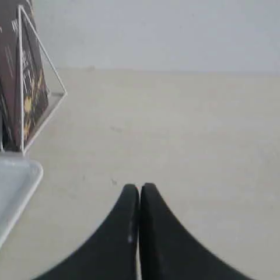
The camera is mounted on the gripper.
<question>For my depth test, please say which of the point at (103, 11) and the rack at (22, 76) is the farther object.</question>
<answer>the point at (103, 11)</answer>
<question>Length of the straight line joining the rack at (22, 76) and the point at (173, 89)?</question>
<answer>approximately 0.301 m</answer>
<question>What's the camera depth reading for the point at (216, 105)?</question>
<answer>approximately 0.535 m</answer>
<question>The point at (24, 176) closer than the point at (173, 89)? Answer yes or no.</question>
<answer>yes</answer>
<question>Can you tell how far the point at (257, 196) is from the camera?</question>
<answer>approximately 0.359 m</answer>
